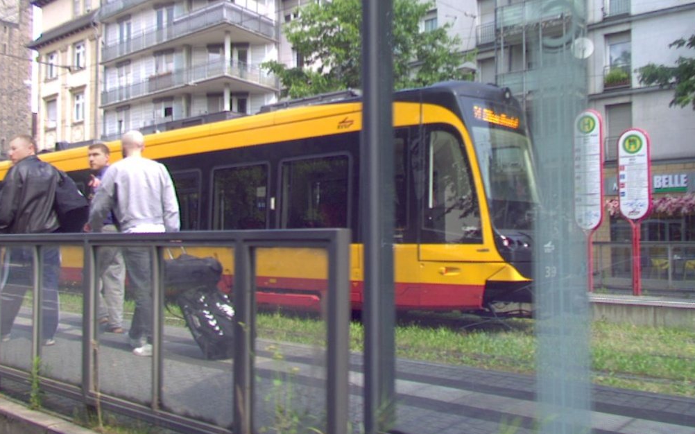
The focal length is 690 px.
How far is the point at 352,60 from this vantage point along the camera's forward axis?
235 centimetres

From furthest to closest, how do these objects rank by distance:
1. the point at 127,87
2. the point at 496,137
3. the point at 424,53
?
the point at 127,87 → the point at 496,137 → the point at 424,53

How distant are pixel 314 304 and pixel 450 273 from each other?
7.60 feet

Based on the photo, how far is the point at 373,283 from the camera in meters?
9.55

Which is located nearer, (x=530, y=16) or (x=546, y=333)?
(x=530, y=16)

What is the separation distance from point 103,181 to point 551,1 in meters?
4.14

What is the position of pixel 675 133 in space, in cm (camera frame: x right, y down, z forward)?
(1205, -300, 2579)

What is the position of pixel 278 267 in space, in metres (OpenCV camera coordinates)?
(-1.08, 0.76, 10.78)

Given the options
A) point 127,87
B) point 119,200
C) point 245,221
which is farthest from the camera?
point 127,87

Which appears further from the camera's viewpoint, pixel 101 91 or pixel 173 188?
pixel 101 91

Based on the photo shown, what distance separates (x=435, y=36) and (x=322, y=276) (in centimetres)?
816

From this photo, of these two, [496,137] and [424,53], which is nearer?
[424,53]

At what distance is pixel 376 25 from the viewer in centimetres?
237

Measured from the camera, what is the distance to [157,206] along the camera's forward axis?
541 centimetres

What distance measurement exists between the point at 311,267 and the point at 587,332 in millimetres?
3951

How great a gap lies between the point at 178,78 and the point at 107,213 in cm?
3455

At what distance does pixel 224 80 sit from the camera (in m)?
35.6

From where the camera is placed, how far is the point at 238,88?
123 feet

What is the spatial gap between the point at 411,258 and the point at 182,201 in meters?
4.36

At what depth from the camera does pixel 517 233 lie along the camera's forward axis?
8548 millimetres

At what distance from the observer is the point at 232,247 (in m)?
2.70

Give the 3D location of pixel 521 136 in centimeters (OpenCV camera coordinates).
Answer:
(261, -119, 1048)

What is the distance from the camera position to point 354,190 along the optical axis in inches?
92.7
